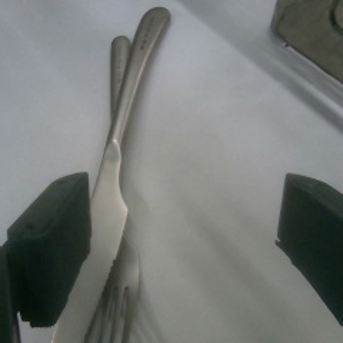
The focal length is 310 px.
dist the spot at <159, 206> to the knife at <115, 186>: 2.7 cm
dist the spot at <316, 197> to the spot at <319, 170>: 9.7 cm
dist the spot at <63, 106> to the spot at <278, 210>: 14.2 cm
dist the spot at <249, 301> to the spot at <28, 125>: 16.4 cm
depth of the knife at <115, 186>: 16.1 cm
